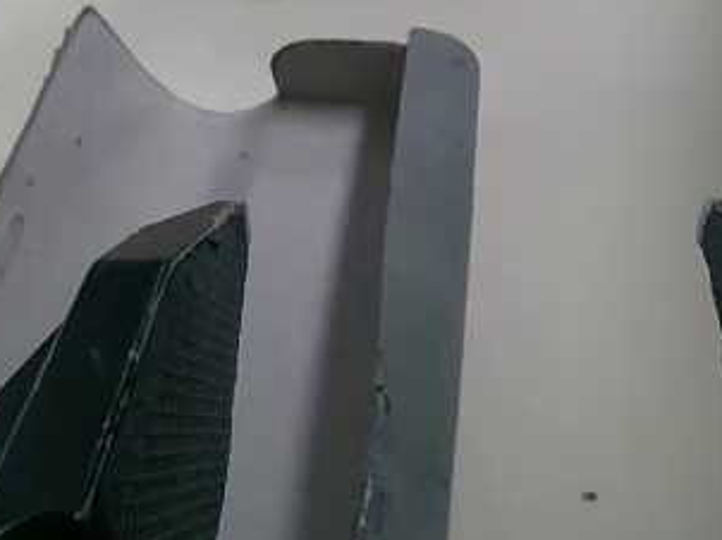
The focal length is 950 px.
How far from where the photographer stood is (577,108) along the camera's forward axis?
26.4 centimetres

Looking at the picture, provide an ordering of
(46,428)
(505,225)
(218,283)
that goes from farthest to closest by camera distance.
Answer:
(505,225), (218,283), (46,428)

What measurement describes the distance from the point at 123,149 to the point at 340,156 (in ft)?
0.202

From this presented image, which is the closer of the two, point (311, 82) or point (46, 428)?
point (46, 428)

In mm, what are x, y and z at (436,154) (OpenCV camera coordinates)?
(18, -28, 224)

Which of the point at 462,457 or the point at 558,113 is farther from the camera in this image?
the point at 558,113

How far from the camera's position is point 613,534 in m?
0.194

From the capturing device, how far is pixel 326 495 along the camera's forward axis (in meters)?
0.209

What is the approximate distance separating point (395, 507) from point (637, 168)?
121 millimetres

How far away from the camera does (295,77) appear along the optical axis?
265 mm

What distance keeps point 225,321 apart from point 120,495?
34 mm

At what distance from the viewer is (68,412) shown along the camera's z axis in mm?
68

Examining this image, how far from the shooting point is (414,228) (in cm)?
21.0

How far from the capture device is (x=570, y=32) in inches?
11.21

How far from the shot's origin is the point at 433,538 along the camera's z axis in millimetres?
182

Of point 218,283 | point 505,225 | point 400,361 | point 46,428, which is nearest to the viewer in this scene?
point 46,428

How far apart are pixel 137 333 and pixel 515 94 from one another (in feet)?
0.704

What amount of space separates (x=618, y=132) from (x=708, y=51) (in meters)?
0.045

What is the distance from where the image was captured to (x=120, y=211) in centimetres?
25.9

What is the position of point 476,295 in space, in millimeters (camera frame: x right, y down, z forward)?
(28, 6, 232)

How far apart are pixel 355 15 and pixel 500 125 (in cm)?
7.1

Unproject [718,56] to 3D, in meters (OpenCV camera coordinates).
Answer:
(0.105, -0.063, 0.270)
